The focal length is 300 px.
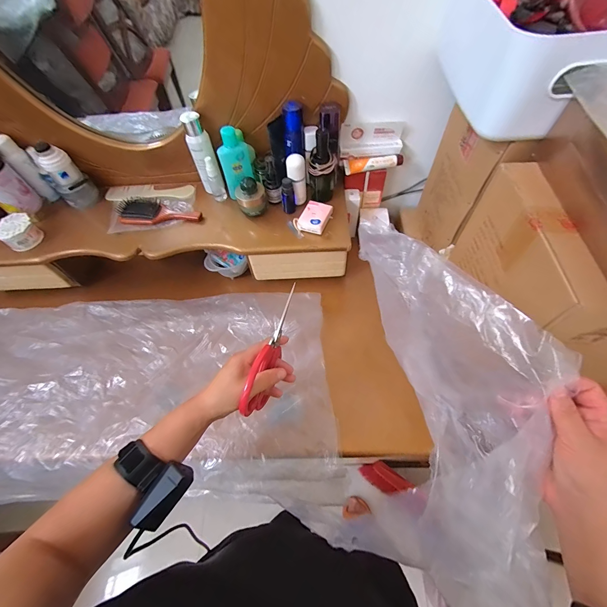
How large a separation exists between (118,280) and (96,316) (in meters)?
0.130

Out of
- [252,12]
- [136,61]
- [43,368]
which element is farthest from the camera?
[136,61]

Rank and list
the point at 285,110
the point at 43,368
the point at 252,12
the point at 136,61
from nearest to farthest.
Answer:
the point at 252,12
the point at 285,110
the point at 43,368
the point at 136,61

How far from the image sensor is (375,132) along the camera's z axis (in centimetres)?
64.7

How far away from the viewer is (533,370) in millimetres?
284

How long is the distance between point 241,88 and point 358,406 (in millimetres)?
641

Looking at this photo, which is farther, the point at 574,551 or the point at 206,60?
the point at 206,60

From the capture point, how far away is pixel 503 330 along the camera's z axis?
0.978ft

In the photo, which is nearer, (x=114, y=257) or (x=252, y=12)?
(x=252, y=12)

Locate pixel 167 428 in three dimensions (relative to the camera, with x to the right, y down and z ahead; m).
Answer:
(-0.169, 0.155, 0.375)

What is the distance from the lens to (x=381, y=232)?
0.392m

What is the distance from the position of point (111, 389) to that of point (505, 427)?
2.199 feet

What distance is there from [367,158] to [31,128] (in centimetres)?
77.1

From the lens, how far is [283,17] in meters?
0.484

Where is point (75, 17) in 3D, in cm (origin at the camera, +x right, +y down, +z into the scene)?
(-109.8, -137.3, 145.0)

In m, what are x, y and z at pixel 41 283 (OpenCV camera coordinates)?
(-0.624, -0.047, 0.719)

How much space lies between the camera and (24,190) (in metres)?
0.643

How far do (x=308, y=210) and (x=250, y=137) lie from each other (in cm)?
20.4

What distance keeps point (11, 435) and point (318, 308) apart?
64.8 cm

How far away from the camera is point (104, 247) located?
64.2 centimetres

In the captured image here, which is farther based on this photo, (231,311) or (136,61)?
(136,61)

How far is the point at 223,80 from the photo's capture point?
556 mm

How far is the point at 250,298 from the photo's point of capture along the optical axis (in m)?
0.689
